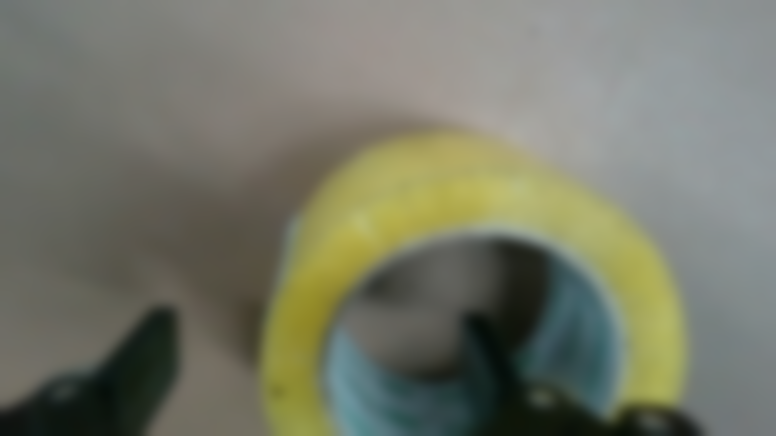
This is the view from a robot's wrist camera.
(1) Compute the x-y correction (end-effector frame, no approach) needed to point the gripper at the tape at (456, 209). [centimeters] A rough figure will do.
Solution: Right: 3 cm; up: 5 cm
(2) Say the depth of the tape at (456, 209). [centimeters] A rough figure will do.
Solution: 11 cm
